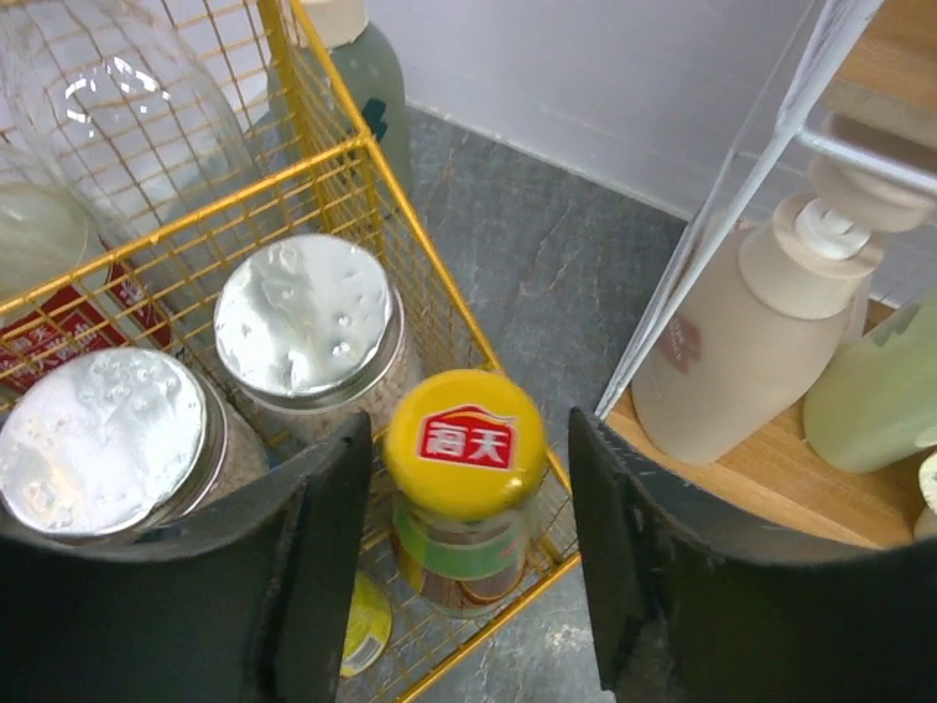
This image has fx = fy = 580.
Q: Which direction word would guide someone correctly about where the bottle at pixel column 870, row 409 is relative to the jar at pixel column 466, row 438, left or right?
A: right
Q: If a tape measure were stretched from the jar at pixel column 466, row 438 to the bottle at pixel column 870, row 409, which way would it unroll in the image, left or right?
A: right
